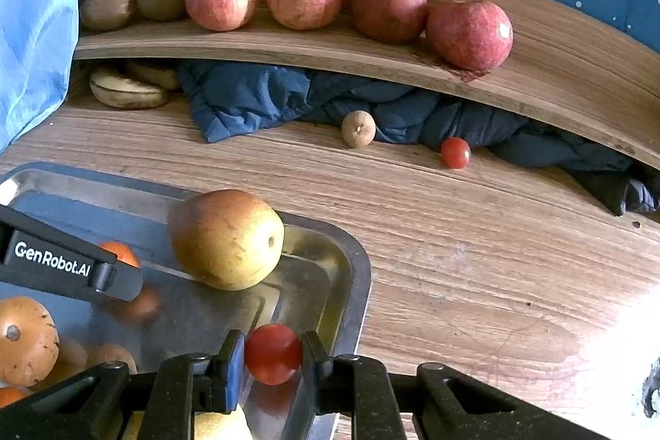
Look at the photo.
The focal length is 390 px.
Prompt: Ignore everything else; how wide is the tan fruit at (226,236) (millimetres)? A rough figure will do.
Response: 58

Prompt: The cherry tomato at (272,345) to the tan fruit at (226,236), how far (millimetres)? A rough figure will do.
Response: 62

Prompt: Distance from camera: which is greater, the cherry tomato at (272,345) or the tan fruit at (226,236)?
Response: tan fruit

